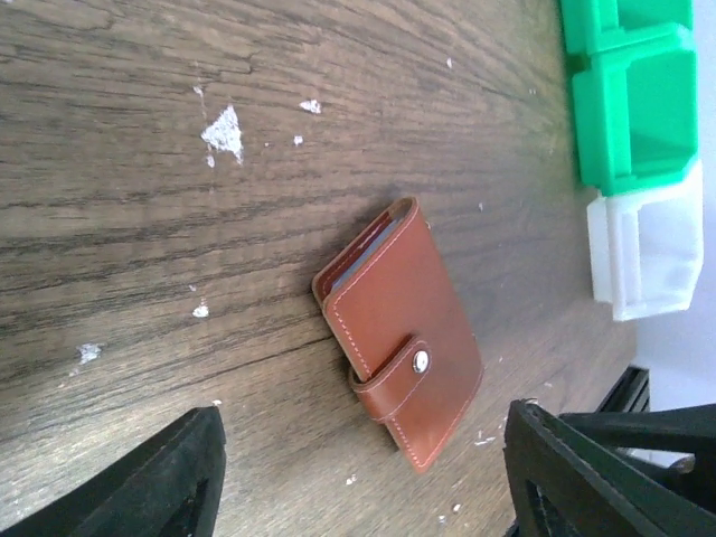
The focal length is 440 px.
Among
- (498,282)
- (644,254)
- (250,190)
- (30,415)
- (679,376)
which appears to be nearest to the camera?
(30,415)

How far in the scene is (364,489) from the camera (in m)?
0.194

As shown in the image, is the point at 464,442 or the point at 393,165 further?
the point at 464,442

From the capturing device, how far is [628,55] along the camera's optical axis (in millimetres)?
358

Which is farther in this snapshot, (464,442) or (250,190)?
(464,442)

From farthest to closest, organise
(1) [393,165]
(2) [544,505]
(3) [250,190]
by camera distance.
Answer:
(1) [393,165] → (3) [250,190] → (2) [544,505]

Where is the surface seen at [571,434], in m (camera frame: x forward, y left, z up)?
(0.074, -0.035, -0.028)

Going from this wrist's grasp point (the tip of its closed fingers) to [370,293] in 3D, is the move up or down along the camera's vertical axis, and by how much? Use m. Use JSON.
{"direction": "up", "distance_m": 0.026}

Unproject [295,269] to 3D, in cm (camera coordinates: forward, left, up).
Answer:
(16.6, 2.5, 0.1)

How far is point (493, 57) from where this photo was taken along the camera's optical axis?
291 millimetres

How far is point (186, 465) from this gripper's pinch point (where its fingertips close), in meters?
0.037

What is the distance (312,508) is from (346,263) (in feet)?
0.320

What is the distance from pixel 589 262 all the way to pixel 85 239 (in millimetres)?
446

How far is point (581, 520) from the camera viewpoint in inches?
2.52

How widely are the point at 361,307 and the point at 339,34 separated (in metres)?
0.116

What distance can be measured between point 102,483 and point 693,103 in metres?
0.598

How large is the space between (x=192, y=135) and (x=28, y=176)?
1.81 inches

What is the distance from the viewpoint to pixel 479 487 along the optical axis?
27.3cm

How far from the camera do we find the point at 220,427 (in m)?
0.096

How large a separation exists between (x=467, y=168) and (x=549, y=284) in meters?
0.155

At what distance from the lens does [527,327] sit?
329mm

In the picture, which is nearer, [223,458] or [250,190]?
[223,458]

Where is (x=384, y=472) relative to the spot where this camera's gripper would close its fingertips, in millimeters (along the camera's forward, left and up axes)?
(109, -10, -59)

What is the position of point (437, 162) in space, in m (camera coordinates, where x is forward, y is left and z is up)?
(0.239, -0.041, 0.060)

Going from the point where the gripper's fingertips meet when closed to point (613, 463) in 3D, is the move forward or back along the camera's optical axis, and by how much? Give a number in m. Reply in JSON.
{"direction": "back", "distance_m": 0.031}

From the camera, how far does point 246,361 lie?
150 mm

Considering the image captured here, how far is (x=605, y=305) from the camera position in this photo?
49.4 cm
